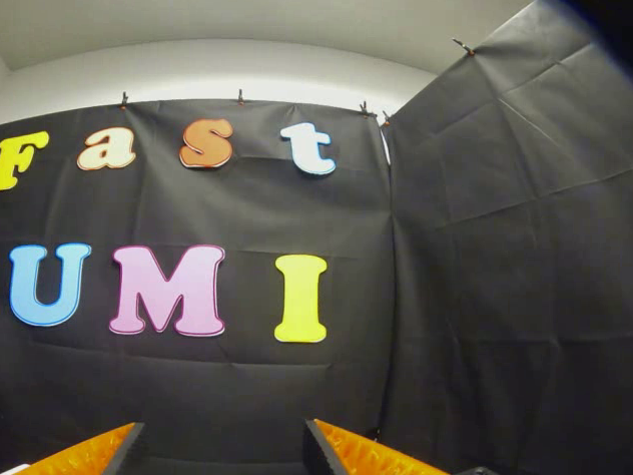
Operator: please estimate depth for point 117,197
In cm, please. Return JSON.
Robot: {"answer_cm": 99.0}
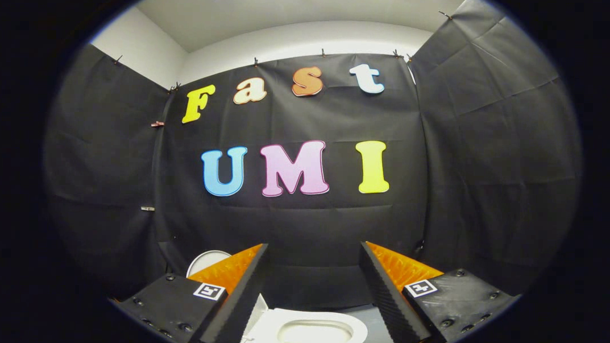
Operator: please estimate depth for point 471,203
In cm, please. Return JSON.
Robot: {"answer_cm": 54.5}
